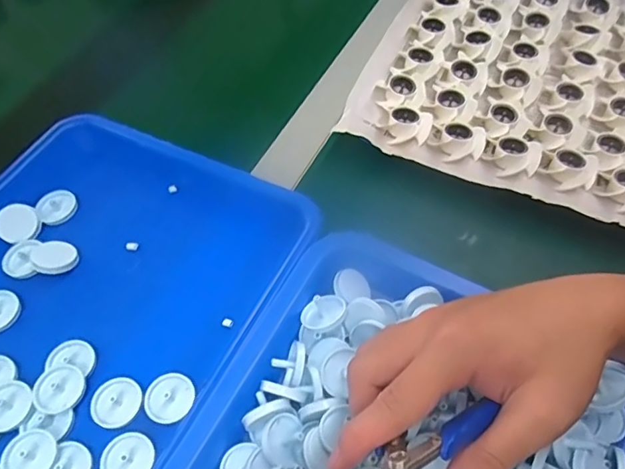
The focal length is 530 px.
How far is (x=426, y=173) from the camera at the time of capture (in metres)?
0.41

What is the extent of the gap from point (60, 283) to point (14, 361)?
0.06 m

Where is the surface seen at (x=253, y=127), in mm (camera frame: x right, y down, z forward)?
(-161, -295, 1465)

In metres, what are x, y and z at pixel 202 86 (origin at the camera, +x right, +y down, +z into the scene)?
(-0.288, -0.391, 1.412)

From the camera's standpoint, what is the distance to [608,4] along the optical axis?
18.89 inches

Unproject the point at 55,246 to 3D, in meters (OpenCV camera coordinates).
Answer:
(-0.194, 0.009, 0.415)

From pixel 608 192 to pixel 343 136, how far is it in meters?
0.21

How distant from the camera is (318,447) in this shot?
302 mm

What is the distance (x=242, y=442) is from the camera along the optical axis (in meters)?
0.33

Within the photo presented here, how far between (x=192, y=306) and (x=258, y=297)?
4.9 centimetres

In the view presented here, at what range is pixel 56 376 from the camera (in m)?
0.35

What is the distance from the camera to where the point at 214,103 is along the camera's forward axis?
144.9cm

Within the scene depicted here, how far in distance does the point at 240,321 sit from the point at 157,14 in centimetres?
111.3

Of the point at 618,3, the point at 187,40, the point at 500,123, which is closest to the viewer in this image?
the point at 500,123

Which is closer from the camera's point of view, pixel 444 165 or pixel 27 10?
pixel 444 165

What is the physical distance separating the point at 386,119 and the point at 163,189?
190mm

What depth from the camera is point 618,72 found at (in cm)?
42.6

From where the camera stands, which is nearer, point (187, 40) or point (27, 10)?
point (27, 10)

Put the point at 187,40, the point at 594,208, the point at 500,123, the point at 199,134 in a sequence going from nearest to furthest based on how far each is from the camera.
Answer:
the point at 594,208 < the point at 500,123 < the point at 187,40 < the point at 199,134

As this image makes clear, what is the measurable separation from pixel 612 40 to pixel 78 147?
0.48 metres

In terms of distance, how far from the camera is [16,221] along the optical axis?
0.43 m

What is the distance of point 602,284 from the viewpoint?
26.2 cm

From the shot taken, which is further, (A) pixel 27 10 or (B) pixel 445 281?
(A) pixel 27 10
